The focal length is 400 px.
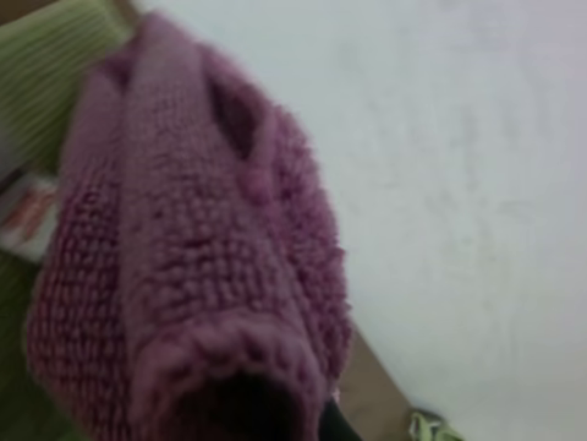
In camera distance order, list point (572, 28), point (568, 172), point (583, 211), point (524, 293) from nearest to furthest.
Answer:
point (572, 28), point (568, 172), point (583, 211), point (524, 293)

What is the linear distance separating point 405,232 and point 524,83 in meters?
0.160

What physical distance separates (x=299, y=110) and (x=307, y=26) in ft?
0.208

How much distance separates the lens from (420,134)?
0.283 meters

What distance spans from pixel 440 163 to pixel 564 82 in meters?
0.087

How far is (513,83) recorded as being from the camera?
24.1 cm

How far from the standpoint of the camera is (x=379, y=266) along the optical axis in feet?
1.375

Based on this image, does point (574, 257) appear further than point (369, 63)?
Yes

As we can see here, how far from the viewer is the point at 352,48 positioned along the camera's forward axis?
0.807ft

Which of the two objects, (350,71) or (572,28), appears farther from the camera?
(350,71)

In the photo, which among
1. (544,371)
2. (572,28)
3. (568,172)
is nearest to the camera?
(572,28)

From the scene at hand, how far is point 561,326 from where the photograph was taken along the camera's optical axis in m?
0.414

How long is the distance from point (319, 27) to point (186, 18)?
0.089 meters

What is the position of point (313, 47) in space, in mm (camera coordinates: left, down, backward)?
(-12, -109, -251)

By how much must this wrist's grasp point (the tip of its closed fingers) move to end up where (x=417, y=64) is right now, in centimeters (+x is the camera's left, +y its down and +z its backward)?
(-8.2, -12.8, -15.0)

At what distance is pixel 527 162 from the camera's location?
279 millimetres

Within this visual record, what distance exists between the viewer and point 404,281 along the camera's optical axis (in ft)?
1.410

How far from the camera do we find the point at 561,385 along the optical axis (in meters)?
0.511

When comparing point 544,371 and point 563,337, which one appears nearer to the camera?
point 563,337

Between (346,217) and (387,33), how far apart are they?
17.4 cm

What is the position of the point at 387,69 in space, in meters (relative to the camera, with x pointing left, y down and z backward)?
(-0.058, -0.094, -0.252)

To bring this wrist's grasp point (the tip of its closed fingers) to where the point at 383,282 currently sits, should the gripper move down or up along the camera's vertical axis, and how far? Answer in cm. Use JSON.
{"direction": "down", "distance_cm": 3.3}

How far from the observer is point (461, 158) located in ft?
0.955

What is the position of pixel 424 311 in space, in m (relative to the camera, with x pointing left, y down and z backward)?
(-0.149, 0.104, -0.465)

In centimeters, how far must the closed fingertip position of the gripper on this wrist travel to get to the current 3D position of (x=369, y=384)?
46.3

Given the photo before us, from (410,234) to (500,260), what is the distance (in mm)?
81
